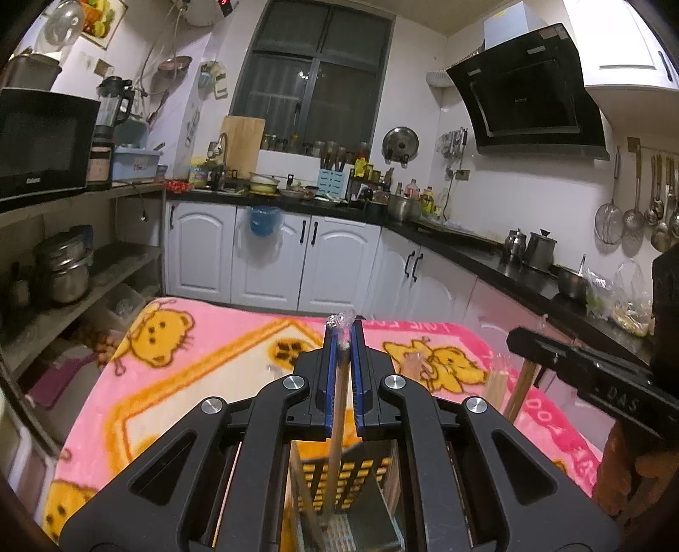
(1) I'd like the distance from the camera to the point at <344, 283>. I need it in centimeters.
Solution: approximately 156.6 centimeters
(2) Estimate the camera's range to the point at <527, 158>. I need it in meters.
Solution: approximately 1.041 meters
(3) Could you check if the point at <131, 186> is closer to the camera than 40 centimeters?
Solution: no
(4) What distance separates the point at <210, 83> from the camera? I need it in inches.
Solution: approximately 55.2 inches
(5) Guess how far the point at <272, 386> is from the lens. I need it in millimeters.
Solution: approximately 76 millimeters
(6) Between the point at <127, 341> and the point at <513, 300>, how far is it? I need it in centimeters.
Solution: approximately 86.6 centimeters
